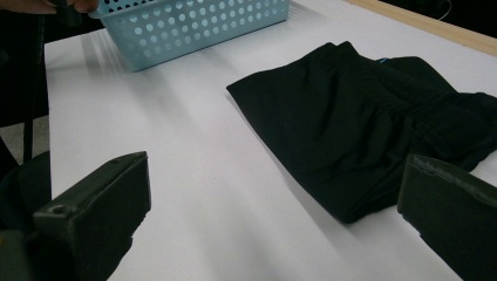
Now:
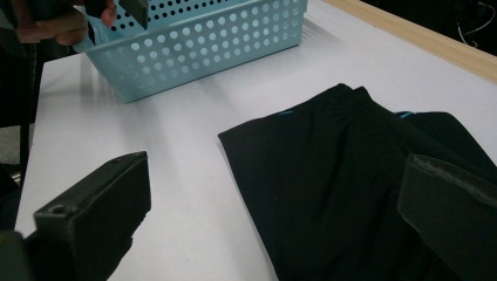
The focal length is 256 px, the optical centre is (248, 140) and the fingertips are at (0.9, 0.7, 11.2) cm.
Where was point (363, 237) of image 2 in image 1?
[358, 142]
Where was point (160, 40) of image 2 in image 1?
[166, 9]
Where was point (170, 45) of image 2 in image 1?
[175, 14]
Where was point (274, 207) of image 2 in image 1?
[283, 133]
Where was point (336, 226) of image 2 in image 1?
[336, 139]
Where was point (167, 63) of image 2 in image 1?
[172, 33]
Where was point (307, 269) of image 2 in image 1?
[316, 167]
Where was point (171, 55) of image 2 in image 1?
[176, 25]
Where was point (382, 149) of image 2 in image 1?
[367, 85]
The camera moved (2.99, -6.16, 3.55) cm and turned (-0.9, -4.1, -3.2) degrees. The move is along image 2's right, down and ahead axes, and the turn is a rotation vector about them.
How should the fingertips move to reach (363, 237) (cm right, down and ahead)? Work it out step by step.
In image 1: (358, 142)
Lens distortion: small
Corrected for the turn = (358, 142) rotated by (0.9, 4.1, 3.2) degrees = (380, 145)
Parallax in y = 145 − 237 = -92 px
Pixels from centre = 145 − 140 = 5 px
Depth = (focal length × move down − pixels from centre × move ahead) / parallax = (256 × (-6.16) − 5 × 3.55) / (-92) = (-1576.96 − 17.75) / (-92) = -1594.71 / (-92) = 17.3 cm
Right of the camera ≈ 8.0 cm
Down from the camera ≈ 6.7 cm
From the fingertips = (right, down, depth) − fingertips = (8.0, 6.7, 17.3) − (0.9, 0.7, 11.2) = (7.1, 6.0, 6.1) cm
Between the fingers? no
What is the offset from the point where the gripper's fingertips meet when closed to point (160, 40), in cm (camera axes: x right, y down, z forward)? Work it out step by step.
In image 1: (166, 9)
Lens distortion: small
Corrected for the turn = (166, 9) rotated by (0.9, 4.1, 3.2) degrees = (193, 3)
Parallax in y = 3 − 40 = -37 px
Pixels from centre = 3 − 140 = -137 px
Depth = (focal length × move down − pixels from centre × move ahead) / parallax = (256 × (-6.16) − (-137) × 3.55) / (-37) = (-1576.96 − (-486.35)) / (-37) = -1090.61 / (-37) = 29.5 cm
Right of the camera = (x − centre x) × depth / focal length = (160 − 248) × 29.5 / 256 = -10.1 cm
Down from the camera = (y − centre y) × depth / focal length = (40 − 140) × 29.5 / 256 = -11.5 cm
From the fingertips = (right, down, depth) − fingertips = (-10.1, -11.5, 29.5) − (0.9, 0.7, 11.2) = (-11.0, -12.2, 18.3) cm
Between the fingers? no
